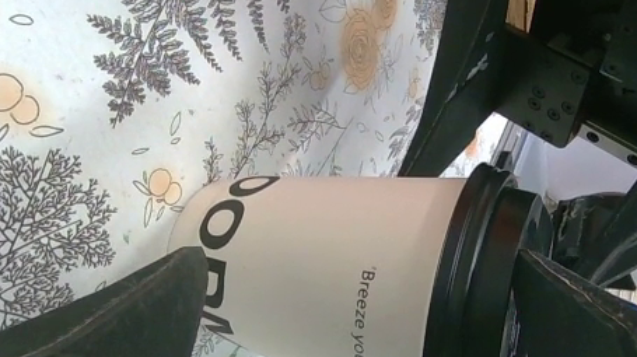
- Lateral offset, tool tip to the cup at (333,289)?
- 0.007 m left
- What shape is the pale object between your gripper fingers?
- Roughly cylindrical
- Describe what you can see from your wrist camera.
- A pale container with a black end and dark lettering lies on its side between two dark gripper fingers. Beneath it is a white surface printed with grey fern-like plants and orange flowers and berries. Black mechanical parts are visible on the right.
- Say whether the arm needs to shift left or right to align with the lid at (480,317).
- Right
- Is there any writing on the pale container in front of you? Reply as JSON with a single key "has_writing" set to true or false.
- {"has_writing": true}
